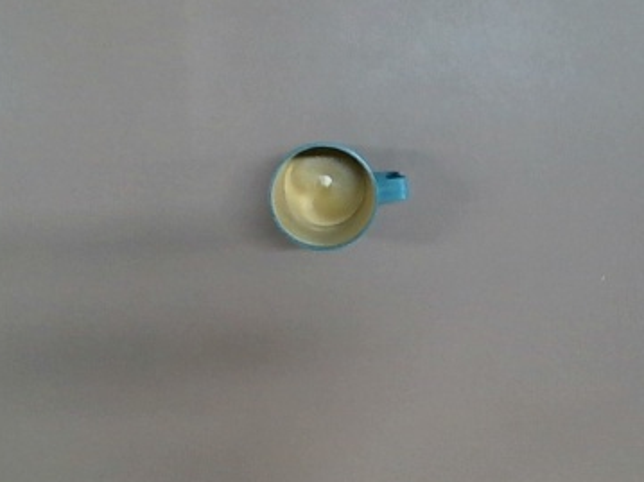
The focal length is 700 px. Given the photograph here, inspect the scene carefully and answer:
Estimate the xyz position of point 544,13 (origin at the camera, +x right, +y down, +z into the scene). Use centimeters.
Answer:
(18.6, -19.0, 58.4)

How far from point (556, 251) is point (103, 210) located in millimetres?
409

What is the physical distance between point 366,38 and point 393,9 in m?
0.032

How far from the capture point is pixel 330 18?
0.593m

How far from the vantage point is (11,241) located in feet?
2.092

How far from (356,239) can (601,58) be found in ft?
0.848

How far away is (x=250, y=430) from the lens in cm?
66.0

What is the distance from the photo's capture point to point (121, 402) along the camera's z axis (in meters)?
0.661

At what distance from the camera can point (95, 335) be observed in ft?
2.133

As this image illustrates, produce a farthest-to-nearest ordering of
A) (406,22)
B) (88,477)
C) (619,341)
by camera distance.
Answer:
(88,477) > (619,341) > (406,22)

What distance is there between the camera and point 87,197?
628 mm

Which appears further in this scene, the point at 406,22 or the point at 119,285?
the point at 119,285

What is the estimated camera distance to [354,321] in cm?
63.8

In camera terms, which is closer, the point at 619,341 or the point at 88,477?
the point at 619,341

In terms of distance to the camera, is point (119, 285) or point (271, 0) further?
point (119, 285)

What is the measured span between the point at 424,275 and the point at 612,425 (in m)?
0.233

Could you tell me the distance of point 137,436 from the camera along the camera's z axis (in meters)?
0.666

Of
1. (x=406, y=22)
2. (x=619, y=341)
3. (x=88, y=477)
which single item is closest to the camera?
(x=406, y=22)

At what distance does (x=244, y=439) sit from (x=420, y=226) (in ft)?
0.868

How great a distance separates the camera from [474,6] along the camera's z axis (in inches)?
23.08

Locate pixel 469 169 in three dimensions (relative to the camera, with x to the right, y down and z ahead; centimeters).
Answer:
(12.9, -6.2, 60.9)

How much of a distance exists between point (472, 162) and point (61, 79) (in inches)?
14.34

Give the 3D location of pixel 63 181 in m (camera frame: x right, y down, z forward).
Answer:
(-0.231, -0.052, 0.627)
